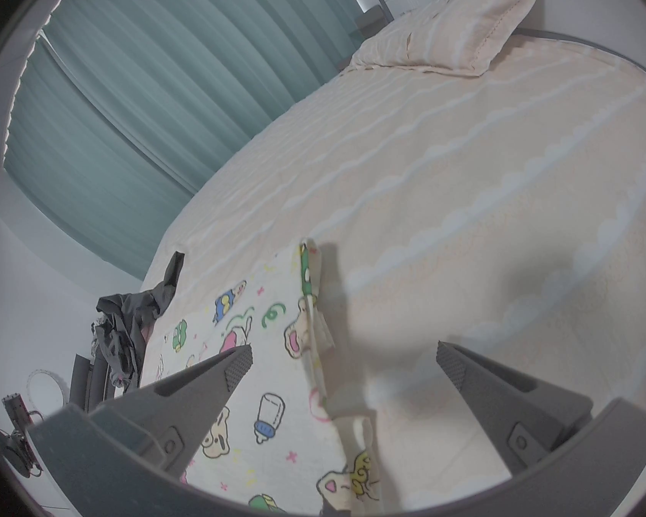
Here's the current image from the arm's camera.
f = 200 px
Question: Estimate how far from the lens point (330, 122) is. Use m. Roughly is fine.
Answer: roughly 0.37 m

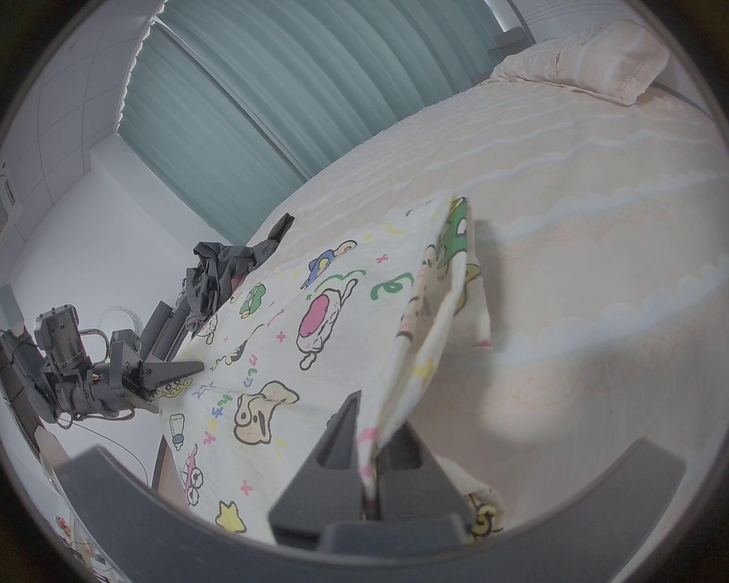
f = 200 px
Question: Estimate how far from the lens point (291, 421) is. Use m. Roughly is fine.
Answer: roughly 0.08 m

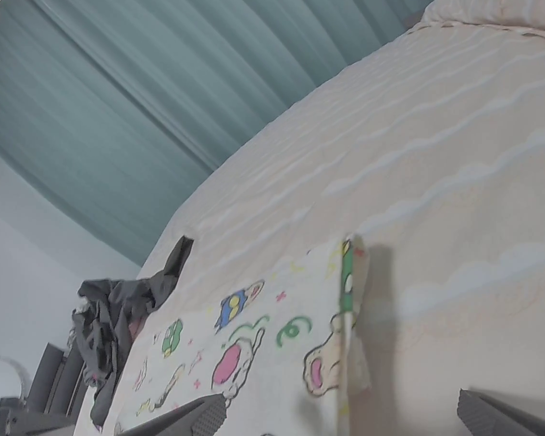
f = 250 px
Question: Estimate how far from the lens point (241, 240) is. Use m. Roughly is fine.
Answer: roughly 0.35 m

